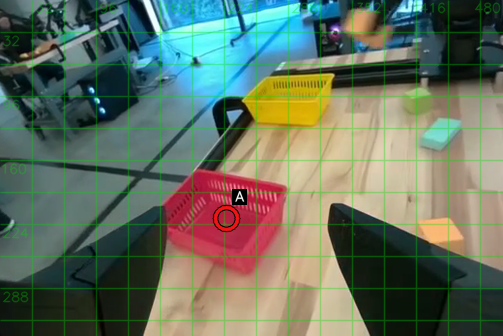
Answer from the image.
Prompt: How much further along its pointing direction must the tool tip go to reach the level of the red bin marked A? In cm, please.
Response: 30

